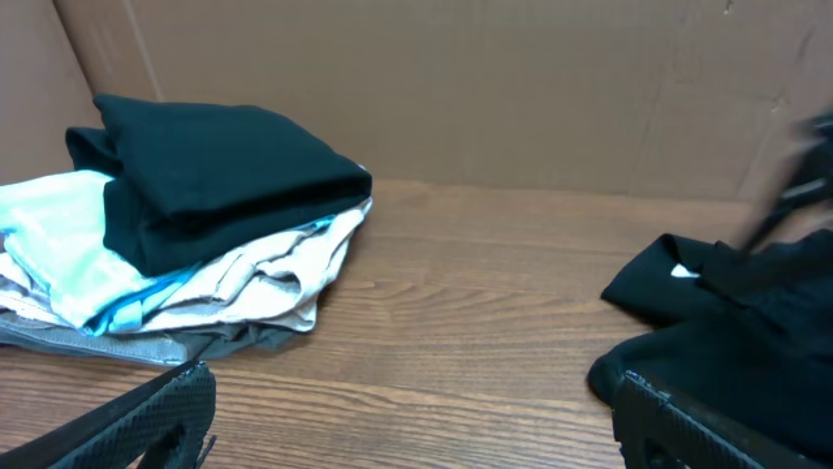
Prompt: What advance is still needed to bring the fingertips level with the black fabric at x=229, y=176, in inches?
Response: 9.8 in.

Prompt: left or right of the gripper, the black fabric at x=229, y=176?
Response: Left.

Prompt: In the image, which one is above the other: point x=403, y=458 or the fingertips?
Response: The fingertips.

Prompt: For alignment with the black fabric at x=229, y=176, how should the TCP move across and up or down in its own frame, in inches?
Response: 5.9 in to the left and 1.3 in down.

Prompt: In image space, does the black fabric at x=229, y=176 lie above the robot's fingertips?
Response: Yes.

